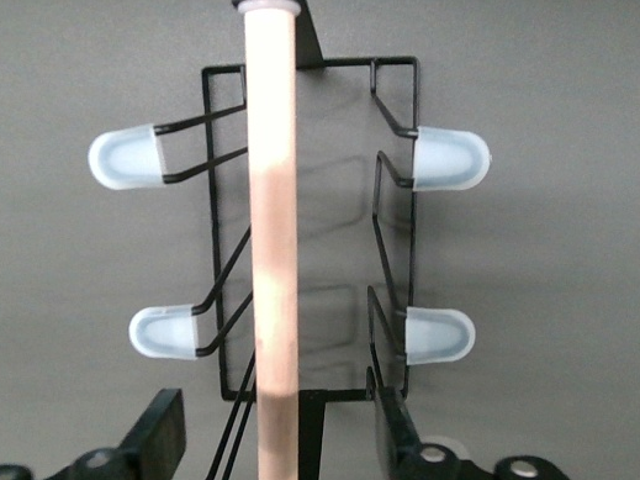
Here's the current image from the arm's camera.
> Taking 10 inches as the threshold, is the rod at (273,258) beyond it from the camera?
No
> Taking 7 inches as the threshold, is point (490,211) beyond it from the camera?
Yes
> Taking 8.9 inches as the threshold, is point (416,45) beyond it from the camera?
Yes
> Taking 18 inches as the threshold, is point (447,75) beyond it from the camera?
No
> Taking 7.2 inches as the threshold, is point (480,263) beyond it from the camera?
Yes
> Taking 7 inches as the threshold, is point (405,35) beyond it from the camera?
Yes
